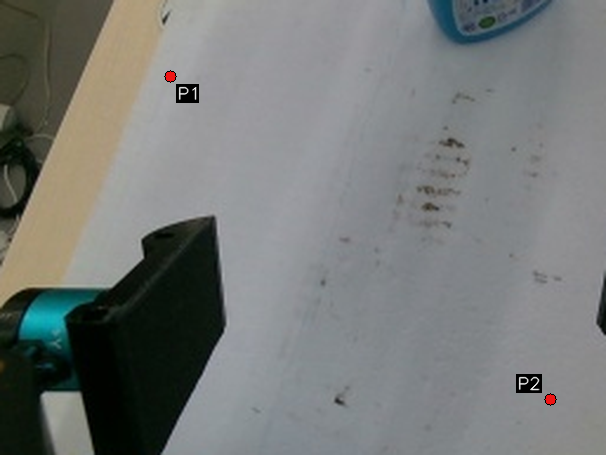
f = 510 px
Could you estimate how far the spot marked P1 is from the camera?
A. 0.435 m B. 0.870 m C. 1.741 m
A. 0.435 m
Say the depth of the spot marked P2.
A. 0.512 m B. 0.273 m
B. 0.273 m
